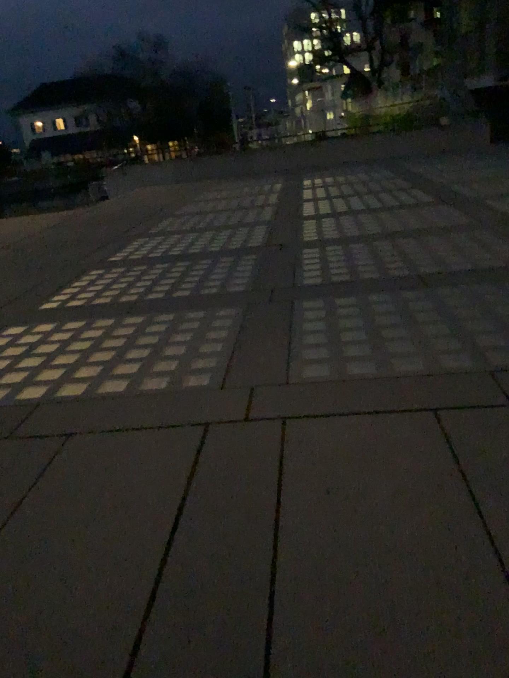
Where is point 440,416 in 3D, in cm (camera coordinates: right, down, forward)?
(90, 40, 271)

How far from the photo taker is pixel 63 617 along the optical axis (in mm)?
1828

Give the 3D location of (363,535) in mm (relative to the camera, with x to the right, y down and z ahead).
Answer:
(392, 726, 2014)

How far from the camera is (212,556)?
2.00 metres

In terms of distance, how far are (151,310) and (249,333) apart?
1213 millimetres

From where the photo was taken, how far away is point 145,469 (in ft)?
8.55

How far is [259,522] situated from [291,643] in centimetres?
55

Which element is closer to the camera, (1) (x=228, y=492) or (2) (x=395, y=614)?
(2) (x=395, y=614)

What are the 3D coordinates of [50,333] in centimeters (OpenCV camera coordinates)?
(-167, 2, 466)

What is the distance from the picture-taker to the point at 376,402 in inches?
115

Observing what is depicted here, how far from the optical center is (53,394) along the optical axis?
3.55 m

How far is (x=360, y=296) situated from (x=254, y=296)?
0.92 m

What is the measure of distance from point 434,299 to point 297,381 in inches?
64.7

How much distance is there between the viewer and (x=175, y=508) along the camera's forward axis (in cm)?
230

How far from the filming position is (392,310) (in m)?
4.22

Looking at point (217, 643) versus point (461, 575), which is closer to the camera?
point (217, 643)

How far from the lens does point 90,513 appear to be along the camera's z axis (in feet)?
7.64

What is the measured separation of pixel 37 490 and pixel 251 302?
2603mm

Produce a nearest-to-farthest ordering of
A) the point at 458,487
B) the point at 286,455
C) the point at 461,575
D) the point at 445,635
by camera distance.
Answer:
1. the point at 445,635
2. the point at 461,575
3. the point at 458,487
4. the point at 286,455

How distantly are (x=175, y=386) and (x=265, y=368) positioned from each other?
566mm

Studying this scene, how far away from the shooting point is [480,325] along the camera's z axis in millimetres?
3732

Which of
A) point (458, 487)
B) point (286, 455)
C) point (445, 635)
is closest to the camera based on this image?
point (445, 635)
